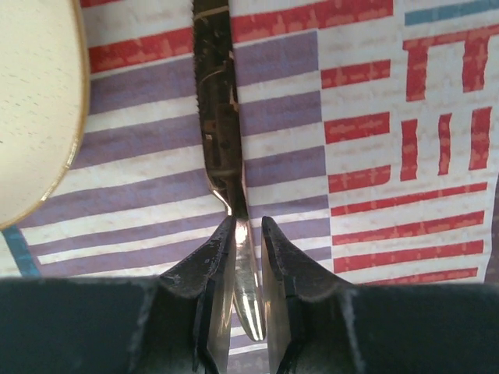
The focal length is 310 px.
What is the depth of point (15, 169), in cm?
13.8
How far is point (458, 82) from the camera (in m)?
0.14
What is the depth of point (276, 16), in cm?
13.0
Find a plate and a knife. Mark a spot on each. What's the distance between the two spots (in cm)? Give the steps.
Plate: at (44, 61), depth ≈ 12.2 cm
Knife: at (214, 56), depth ≈ 13.3 cm
Offset in the image plane ≈ 6.8 cm
Depth offset = 13.3 - 12.2 = 1.1 cm
Straight-line distance = √(offset in the image plane² + depth offset²) = √(6.8² + 1.1²) = 6.9 cm
